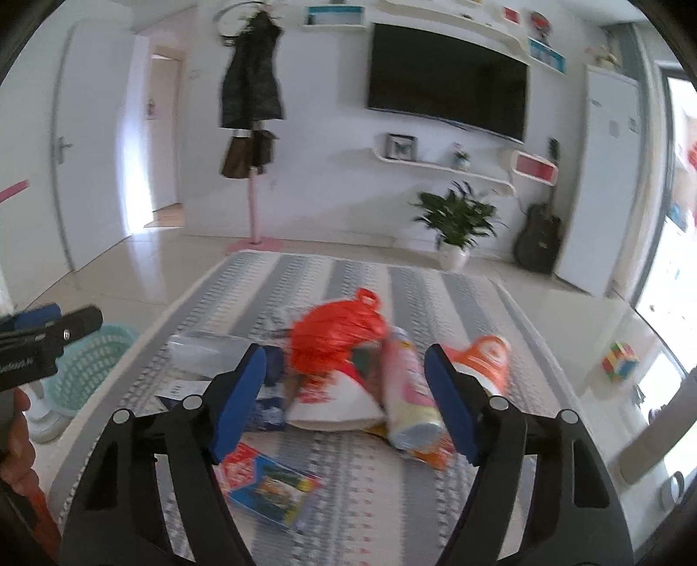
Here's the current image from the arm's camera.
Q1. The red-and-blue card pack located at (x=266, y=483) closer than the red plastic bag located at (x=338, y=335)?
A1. yep

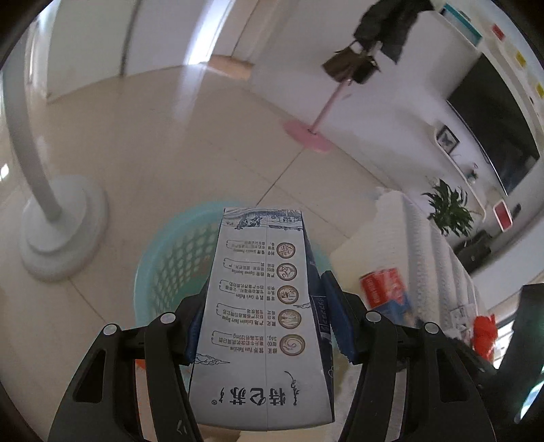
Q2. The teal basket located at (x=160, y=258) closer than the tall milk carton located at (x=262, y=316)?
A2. nope

